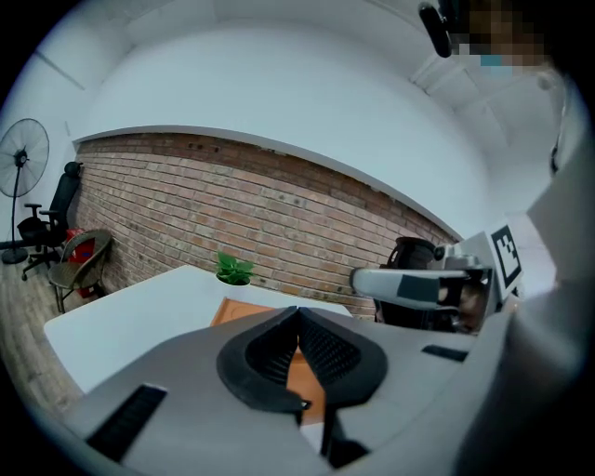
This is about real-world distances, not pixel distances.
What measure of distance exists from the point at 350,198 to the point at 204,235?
86.2 cm

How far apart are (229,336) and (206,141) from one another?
1.008 meters

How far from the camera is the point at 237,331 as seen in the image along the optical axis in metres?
0.067

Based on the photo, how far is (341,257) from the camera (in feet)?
2.640

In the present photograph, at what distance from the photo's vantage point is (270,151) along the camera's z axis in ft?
2.343

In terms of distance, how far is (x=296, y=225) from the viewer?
759 mm

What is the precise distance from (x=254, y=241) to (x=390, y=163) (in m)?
0.896

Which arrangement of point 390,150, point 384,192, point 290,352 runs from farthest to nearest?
1. point 384,192
2. point 390,150
3. point 290,352

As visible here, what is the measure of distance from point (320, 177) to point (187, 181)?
0.776 meters

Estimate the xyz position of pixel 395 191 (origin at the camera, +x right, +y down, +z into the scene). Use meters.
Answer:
(0.569, -0.269, 0.702)

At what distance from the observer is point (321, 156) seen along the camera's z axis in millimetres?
636

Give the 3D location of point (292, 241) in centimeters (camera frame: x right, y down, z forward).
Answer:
(-3.0, 2.2, 76.0)

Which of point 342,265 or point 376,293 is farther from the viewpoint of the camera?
point 342,265

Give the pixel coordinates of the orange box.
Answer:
(233, 315)

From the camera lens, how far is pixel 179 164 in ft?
2.129

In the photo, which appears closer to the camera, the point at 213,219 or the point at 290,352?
the point at 290,352

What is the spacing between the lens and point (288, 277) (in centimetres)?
76.7

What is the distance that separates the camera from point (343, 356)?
0.059 metres
